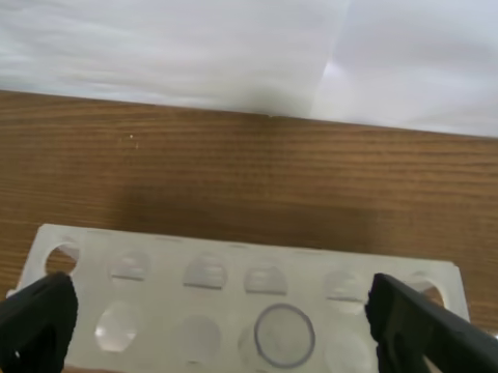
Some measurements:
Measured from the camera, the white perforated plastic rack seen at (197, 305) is 14 cm away.
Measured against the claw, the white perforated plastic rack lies left.
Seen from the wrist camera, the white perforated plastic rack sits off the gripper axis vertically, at 3 cm down.
